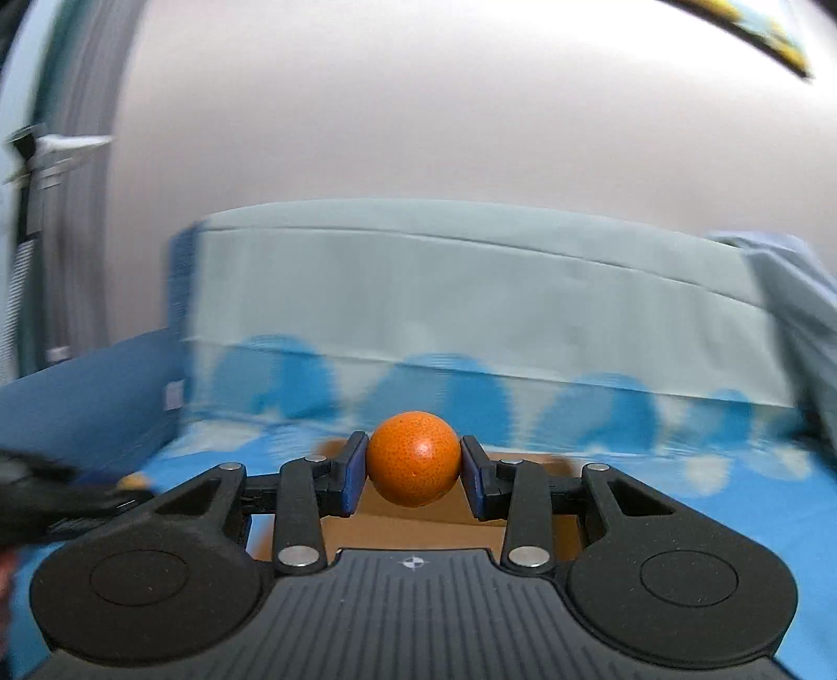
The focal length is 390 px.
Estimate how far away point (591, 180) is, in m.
0.752
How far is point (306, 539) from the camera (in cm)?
6.3
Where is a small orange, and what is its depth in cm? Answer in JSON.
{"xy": [414, 456], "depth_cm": 11.8}
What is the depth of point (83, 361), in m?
0.505
